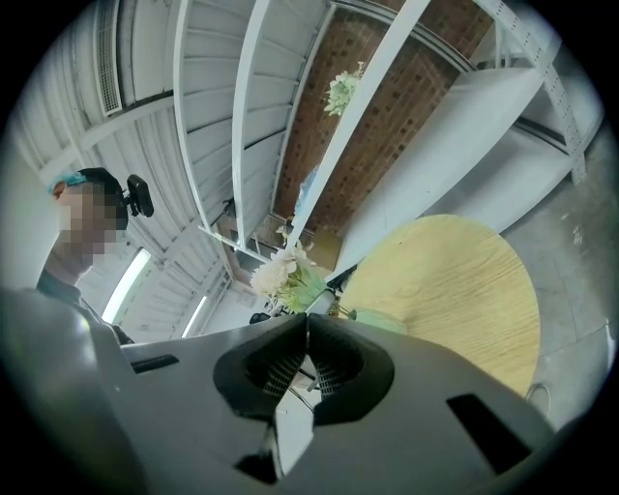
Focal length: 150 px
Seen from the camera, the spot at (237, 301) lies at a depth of 4.85 m.
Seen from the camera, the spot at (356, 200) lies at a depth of 1.30 m.
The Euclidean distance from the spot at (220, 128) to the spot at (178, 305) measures 3.95 m.
